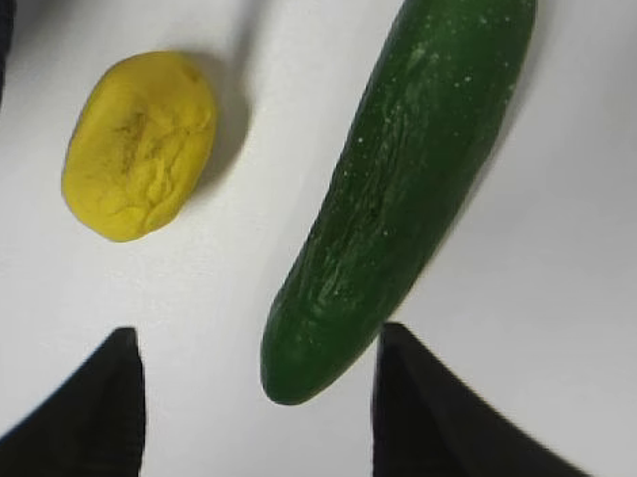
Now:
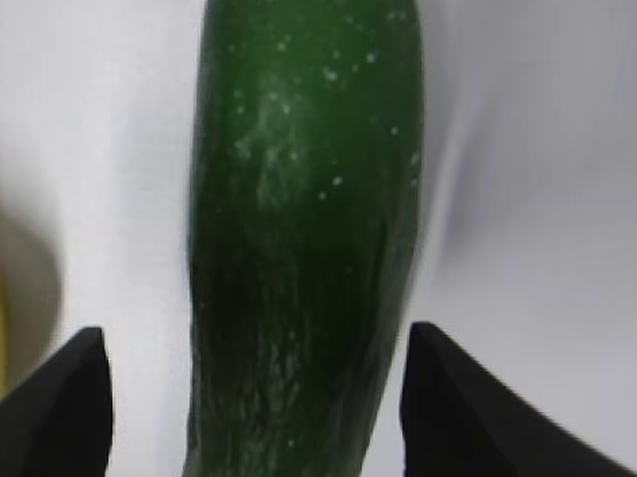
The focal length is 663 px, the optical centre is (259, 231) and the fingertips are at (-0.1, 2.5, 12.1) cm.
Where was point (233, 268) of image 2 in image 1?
[391, 116]
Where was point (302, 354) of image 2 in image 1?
[413, 177]
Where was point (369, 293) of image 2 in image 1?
[462, 152]
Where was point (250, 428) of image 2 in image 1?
[365, 217]
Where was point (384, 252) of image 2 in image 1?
[475, 137]
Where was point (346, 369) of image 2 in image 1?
[435, 194]
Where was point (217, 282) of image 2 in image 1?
[377, 122]
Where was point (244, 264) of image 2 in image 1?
[398, 115]
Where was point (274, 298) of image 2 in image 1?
[408, 139]
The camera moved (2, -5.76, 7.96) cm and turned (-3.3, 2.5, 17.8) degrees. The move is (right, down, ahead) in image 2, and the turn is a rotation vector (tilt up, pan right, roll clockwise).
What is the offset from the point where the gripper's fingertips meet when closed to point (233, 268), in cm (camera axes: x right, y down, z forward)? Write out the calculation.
Same point in image 1: (391, 116)
Lens distortion: small
Without the rotation = (391, 116) rotated by (3.3, -2.5, -17.8) degrees = (316, 47)
Disparity in y = 47 - 268 = -221 px
Pixels from centre = 47 - 231 = -184 px
Depth = (focal length * move down - pixels from centre * move ahead) / disparity = (663 * (-5.76) - (-184) * 7.96) / (-221) = (-3818.88 - (-1464.64)) / (-221) = -2354.24 / (-221) = 10.7 cm
Right of the camera = (x - centre x) * depth / focal length = (233 - 259) * 10.7 / 663 = -0.4 cm
Down from the camera = (y - centre y) * depth / focal length = (268 - 231) * 10.7 / 663 = 0.6 cm
Offset = (right, down, depth) - fingertips = (-0.4, 0.6, 10.7) - (-0.1, 2.5, 12.1) = (-0.3, -1.9, -1.4) cm
Between the fingers? no
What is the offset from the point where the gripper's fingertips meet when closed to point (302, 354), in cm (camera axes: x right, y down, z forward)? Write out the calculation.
Same point in image 1: (413, 177)
Lens distortion: small
Without the rotation = (413, 177) rotated by (3.3, -2.5, -17.8) degrees = (355, 99)
Disparity in y = 99 - 354 = -255 px
Pixels from centre = 99 - 231 = -132 px
Depth = (focal length * move down - pixels from centre * move ahead) / disparity = (663 * (-5.76) - (-132) * 7.96) / (-255) = (-3818.88 - (-1050.72)) / (-255) = -2768.16 / (-255) = 10.9 cm
Right of the camera = (x - centre x) * depth / focal length = (302 - 259) * 10.9 / 663 = 0.7 cm
Down from the camera = (y - centre y) * depth / focal length = (354 - 231) * 10.9 / 663 = 2.0 cm
Offset = (right, down, depth) - fingertips = (0.7, 2.0, 10.9) - (-0.1, 2.5, 12.1) = (0.8, -0.5, -1.2) cm
Between the fingers? yes
